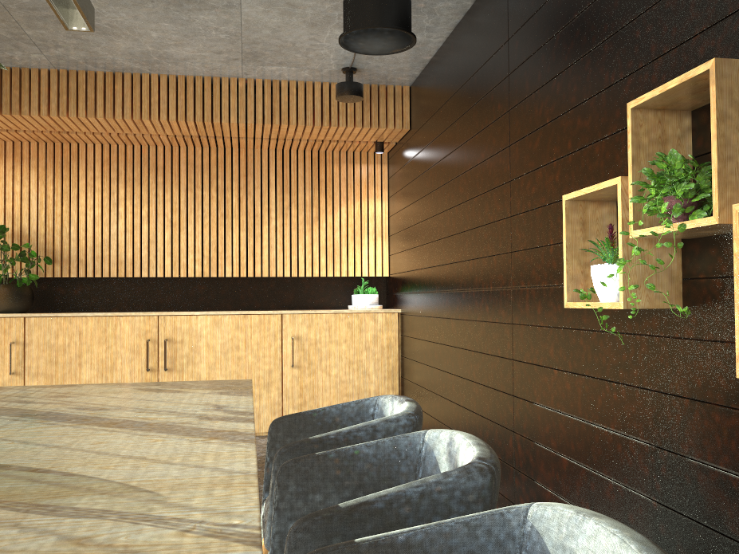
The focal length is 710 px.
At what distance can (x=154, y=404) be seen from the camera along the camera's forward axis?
10.0ft

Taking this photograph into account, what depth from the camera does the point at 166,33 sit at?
5630mm

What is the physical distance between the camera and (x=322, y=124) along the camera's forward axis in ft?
22.7

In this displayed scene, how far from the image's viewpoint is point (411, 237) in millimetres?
6977

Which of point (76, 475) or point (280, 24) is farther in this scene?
point (280, 24)

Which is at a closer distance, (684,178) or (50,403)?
(684,178)

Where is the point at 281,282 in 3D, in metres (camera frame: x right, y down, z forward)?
(-1.00, 0.06, 8.08)

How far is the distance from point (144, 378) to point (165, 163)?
2.34 metres

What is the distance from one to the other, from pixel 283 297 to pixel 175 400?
490 cm

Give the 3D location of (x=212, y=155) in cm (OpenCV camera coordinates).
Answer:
(-172, -134, 779)

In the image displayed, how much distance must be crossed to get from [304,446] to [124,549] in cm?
141

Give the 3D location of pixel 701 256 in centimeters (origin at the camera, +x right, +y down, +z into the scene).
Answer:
(119, -7, 252)

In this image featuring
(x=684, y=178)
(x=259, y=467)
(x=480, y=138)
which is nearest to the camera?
(x=684, y=178)

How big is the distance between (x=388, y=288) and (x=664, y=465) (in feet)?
18.0

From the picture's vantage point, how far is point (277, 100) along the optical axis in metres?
6.80

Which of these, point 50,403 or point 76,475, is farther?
point 50,403

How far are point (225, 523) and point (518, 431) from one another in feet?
10.1

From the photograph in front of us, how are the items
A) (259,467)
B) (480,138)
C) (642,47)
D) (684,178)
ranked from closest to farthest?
(684,178), (642,47), (480,138), (259,467)

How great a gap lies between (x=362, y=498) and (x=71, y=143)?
681 cm

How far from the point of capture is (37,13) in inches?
206

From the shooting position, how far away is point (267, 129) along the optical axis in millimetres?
6987

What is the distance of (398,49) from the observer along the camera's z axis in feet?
15.6

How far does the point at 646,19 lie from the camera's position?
2866 millimetres
